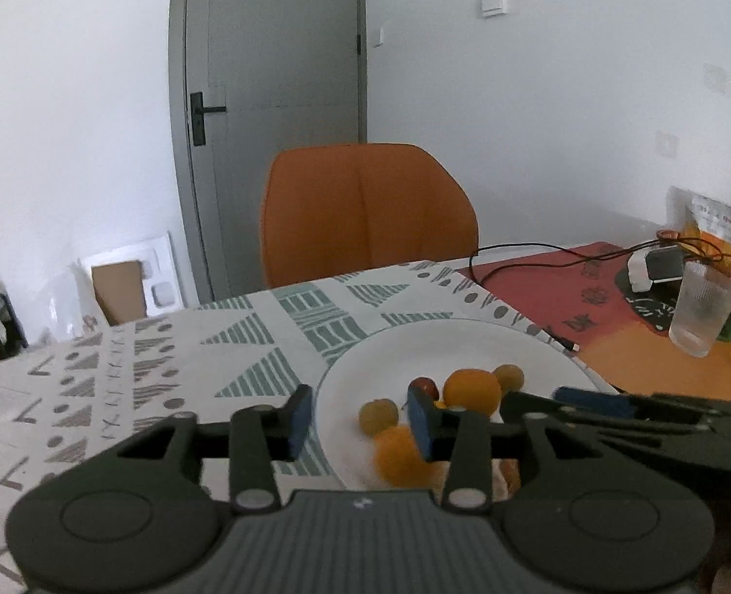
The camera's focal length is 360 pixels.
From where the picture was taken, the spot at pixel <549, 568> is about 0.04 m away.
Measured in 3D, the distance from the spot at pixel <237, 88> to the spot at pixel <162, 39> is 0.44 m.
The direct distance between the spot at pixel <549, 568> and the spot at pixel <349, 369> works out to 0.23 m.
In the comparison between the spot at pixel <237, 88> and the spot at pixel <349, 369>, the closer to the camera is the spot at pixel <349, 369>.
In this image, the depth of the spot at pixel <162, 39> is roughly 1.04 m.
